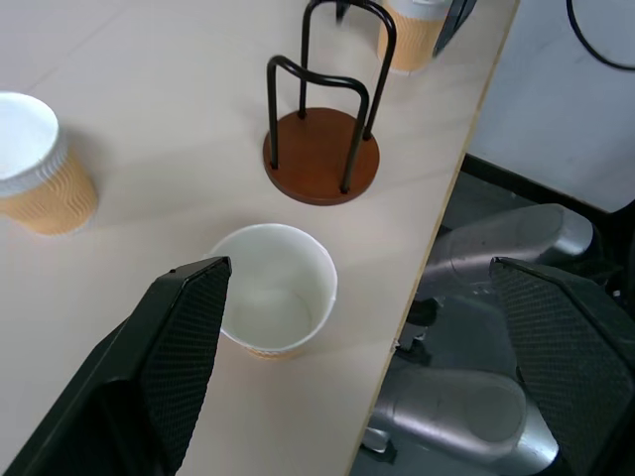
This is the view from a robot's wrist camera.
Estimate the real-world distance between the spot at pixel (487, 384) and the spot at pixel (262, 235). Don't use digits.
thirty-one centimetres
Between the spot at pixel (504, 455) and the spot at pixel (233, 161), how far is it? Don't use digits.
thirty-eight centimetres
How much distance lies between the spot at pixel (102, 231) and the spot at pixel (303, 309), point to point? Don't use digits.
seventeen centimetres
Give the depth of the spot at pixel (233, 161) relative to the camera. Don't use digits.
thirty-five centimetres
